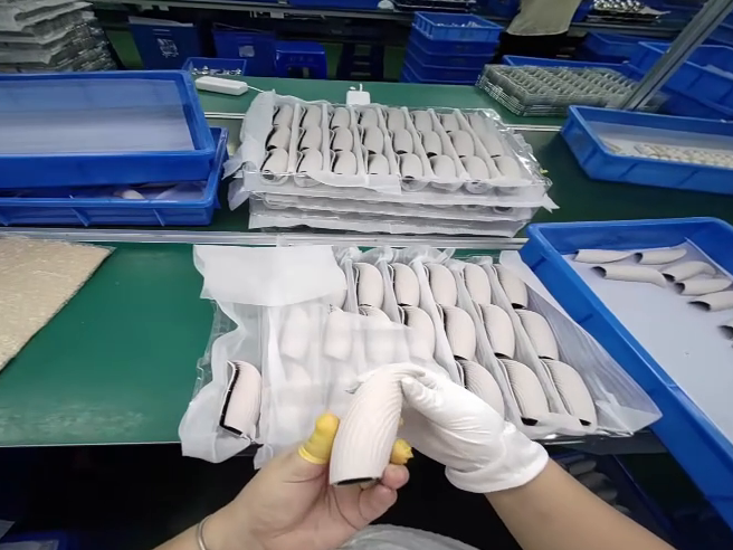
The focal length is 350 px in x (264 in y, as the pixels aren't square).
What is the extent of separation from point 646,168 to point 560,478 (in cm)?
97.7

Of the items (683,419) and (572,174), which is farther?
(572,174)

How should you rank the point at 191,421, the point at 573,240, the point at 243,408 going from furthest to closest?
the point at 573,240, the point at 243,408, the point at 191,421

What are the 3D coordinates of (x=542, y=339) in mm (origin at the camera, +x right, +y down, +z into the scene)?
(234, 118, 487)

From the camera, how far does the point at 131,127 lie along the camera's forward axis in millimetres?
757

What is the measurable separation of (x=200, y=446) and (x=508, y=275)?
515 millimetres

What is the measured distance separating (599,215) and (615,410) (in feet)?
3.18

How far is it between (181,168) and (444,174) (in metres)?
0.45

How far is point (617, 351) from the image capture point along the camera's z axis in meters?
0.46

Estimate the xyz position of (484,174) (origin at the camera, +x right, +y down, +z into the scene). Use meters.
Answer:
(0.185, -0.208, 0.629)

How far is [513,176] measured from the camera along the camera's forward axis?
634mm

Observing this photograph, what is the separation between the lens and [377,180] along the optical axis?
0.56 meters

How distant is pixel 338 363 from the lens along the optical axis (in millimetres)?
405

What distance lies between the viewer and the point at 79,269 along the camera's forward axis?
480 millimetres

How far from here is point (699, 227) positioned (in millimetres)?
736

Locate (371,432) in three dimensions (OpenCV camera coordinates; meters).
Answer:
(0.003, 0.130, 0.202)

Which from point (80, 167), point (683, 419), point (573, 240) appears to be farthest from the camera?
point (573, 240)

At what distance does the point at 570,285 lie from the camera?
54.1 cm

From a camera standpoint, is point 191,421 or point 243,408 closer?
point 191,421

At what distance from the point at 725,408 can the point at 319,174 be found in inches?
27.32

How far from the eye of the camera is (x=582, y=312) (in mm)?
511

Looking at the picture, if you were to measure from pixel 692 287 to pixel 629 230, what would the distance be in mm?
162

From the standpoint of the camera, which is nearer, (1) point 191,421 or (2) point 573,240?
(1) point 191,421
